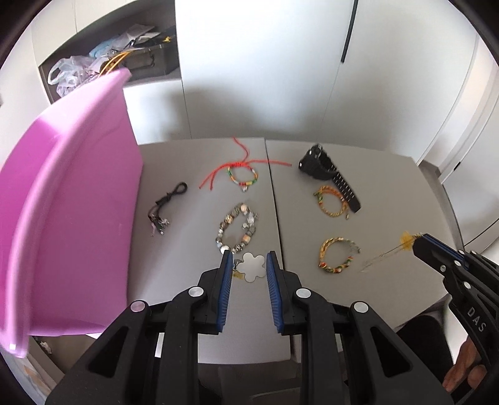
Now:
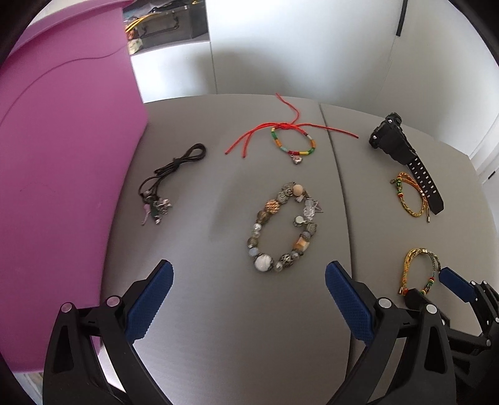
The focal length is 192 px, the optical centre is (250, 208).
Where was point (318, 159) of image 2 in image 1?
[259, 186]
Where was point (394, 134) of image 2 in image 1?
[312, 162]
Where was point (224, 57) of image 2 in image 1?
[194, 94]
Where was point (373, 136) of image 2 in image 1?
[300, 164]
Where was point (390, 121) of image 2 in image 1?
[310, 152]
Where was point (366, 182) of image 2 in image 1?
[293, 197]
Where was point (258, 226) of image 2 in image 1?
[221, 230]
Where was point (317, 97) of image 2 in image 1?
[273, 123]
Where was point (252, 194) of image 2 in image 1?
[217, 213]
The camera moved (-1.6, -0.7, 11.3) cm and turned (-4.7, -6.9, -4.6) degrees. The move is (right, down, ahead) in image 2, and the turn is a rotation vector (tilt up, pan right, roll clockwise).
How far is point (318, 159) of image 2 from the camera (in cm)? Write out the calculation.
Same point in image 1: (259, 186)
Lens distortion: too large to triangulate
Depth by eye ≈ 18.5 cm
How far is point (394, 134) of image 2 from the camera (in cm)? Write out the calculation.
Same point in image 1: (312, 162)
Lens distortion: too large to triangulate
Depth by eye ≈ 14.9 cm
